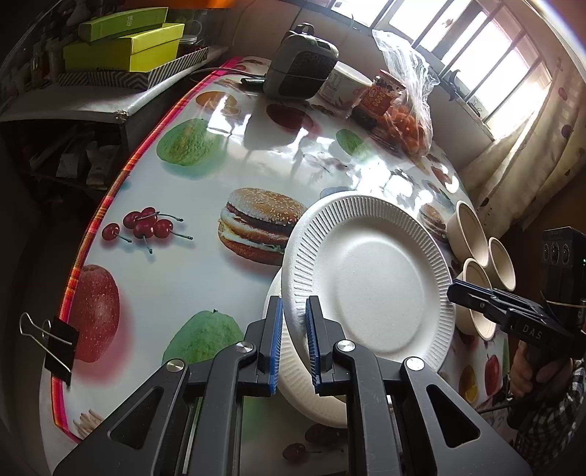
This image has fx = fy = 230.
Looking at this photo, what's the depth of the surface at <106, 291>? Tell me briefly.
13.0 cm.
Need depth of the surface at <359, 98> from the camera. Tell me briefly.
Roughly 40.3 cm.
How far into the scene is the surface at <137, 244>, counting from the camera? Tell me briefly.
Looks like 15.6 cm.
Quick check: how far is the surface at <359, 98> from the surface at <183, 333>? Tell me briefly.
approx 52.1 cm
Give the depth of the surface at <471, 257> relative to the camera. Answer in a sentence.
The depth is 27.8 cm.
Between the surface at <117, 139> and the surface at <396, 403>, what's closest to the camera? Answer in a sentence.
That's the surface at <396, 403>.
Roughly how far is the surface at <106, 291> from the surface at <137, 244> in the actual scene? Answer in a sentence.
They're about 4.8 cm apart.
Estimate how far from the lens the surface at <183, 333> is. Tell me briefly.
Somewhere near 14.4 cm.
